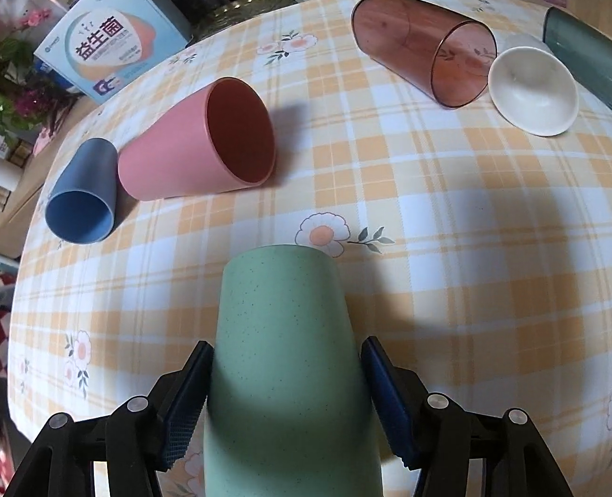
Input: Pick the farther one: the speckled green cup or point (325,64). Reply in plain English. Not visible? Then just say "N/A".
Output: Point (325,64) is further.
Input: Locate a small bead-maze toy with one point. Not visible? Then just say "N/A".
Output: N/A
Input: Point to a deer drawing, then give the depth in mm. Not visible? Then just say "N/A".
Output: N/A
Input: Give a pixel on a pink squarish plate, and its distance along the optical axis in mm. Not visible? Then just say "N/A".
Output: N/A
